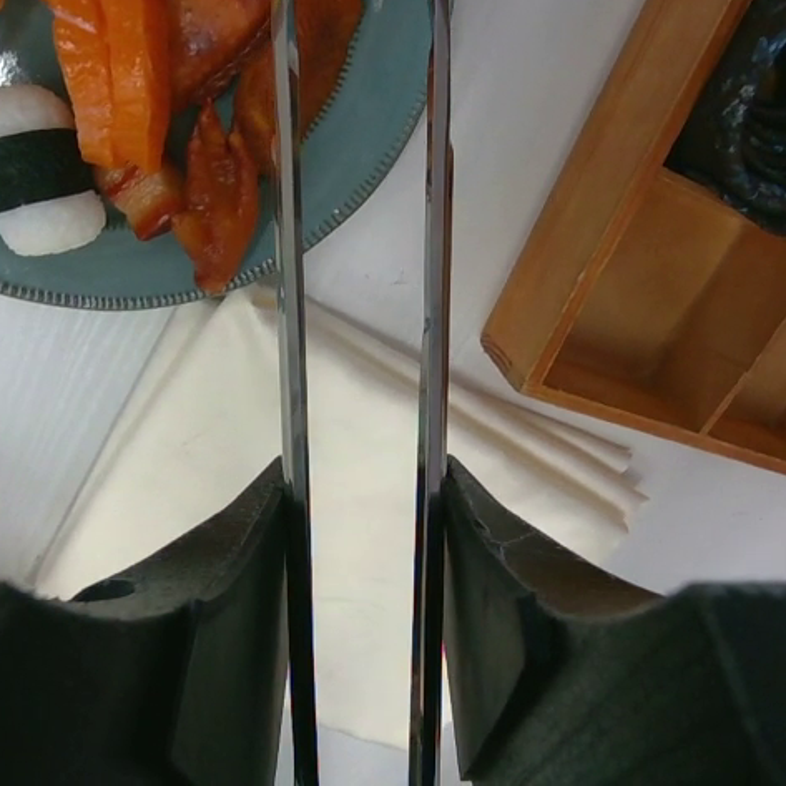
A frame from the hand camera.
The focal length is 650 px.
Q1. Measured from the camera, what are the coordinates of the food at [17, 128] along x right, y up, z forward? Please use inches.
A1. [-3.9, 2.9, 7.1]

